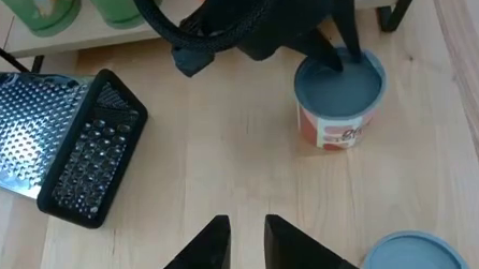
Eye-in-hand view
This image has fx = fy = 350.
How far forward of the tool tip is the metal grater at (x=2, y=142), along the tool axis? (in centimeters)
19.5

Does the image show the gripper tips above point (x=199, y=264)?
Yes.

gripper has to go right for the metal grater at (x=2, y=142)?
No.

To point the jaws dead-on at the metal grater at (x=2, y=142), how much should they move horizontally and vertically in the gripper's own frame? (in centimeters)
left: 19.5; down: 2.7

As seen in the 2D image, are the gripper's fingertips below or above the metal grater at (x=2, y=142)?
Below.

